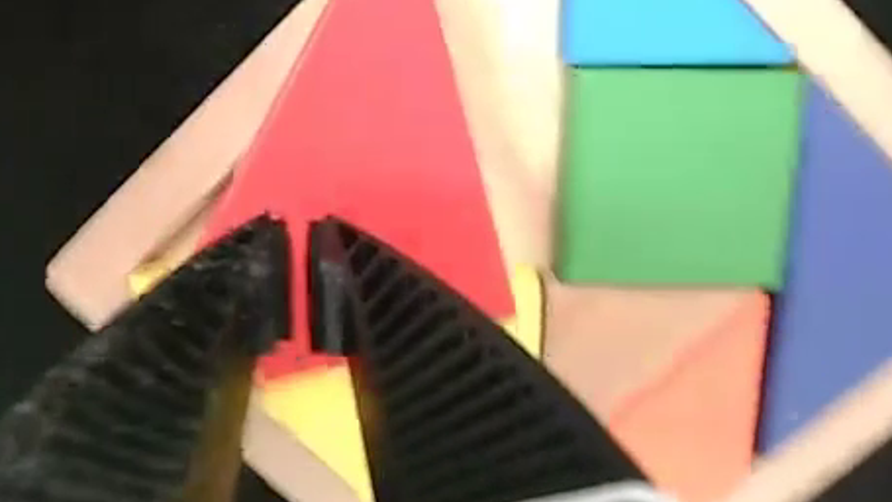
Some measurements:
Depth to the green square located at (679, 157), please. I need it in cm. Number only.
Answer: 14.5
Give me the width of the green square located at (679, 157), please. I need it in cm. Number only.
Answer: 3.8
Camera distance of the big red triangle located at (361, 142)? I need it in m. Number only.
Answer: 0.144
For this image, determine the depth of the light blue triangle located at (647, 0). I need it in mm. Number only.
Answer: 141
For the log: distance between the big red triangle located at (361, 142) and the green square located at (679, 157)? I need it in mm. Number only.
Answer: 52
